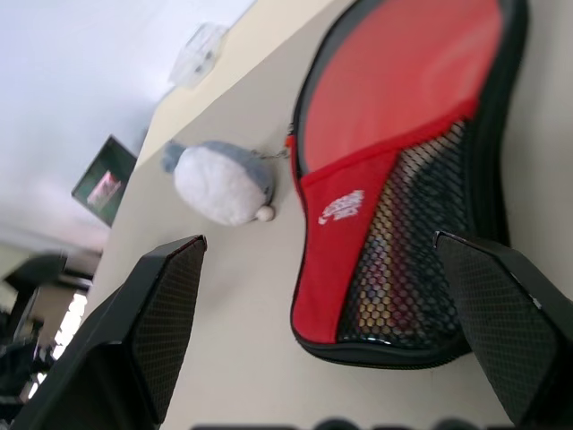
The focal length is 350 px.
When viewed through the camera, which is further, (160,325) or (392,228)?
(392,228)

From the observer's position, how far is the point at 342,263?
0.20 meters

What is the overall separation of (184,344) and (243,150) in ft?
0.75

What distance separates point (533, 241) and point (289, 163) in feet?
0.64

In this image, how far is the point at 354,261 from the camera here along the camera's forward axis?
19.0cm

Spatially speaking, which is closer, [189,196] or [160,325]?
[160,325]

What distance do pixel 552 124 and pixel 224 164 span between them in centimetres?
20.8

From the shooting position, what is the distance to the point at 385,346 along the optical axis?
0.512 feet

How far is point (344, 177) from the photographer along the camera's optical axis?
0.22 meters

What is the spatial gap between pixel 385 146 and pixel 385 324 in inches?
4.06

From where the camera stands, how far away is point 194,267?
94mm

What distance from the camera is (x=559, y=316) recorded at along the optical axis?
0.06 m

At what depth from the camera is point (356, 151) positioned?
0.23 m

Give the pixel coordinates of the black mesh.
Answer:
[403,242]

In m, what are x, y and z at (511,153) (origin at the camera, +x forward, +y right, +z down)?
(0.166, 0.109, -0.029)

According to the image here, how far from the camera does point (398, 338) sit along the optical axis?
0.499 ft

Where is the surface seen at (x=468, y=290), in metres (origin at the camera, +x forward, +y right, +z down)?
(0.088, 0.047, 0.019)

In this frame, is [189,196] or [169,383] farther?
[189,196]
